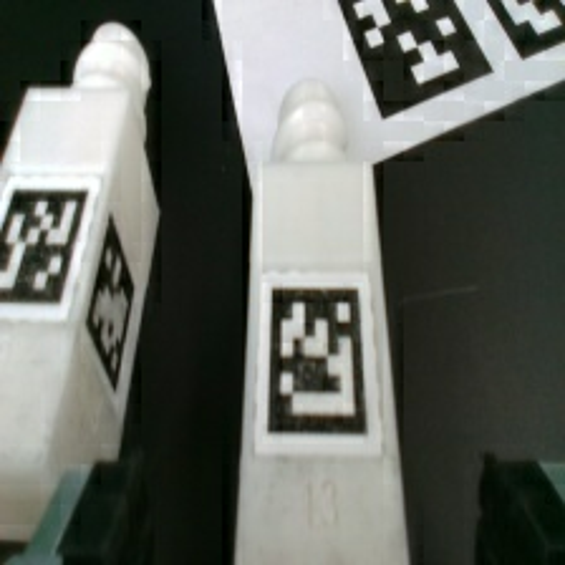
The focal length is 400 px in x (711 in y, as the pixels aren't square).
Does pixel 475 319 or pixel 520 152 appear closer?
pixel 475 319

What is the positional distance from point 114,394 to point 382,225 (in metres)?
0.085

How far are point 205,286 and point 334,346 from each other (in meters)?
0.056

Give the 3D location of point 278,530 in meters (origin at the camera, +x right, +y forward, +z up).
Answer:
(-0.001, 0.070, -0.025)

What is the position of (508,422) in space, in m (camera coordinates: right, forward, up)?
(0.059, 0.107, -0.022)

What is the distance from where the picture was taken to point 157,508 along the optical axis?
0.102m

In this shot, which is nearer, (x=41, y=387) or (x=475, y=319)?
(x=41, y=387)

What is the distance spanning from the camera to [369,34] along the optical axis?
16.6 centimetres

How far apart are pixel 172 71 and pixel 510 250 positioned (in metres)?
0.130

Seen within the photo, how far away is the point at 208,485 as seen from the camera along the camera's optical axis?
104 millimetres

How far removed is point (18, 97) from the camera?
0.530 feet

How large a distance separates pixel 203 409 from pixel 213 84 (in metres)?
0.080

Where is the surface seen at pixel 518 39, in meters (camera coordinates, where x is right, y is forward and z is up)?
(0.094, 0.163, 0.055)

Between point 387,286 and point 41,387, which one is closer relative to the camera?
point 41,387

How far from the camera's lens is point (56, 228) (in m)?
0.096

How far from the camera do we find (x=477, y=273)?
0.124m

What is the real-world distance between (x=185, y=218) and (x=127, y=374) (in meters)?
0.038

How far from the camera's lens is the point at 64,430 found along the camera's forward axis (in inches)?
3.23

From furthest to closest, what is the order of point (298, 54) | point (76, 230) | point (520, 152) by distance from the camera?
point (298, 54) → point (520, 152) → point (76, 230)

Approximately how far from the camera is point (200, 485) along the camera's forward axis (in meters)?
0.104

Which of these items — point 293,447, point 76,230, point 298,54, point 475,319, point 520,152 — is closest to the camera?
point 293,447

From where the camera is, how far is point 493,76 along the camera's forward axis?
0.509 ft
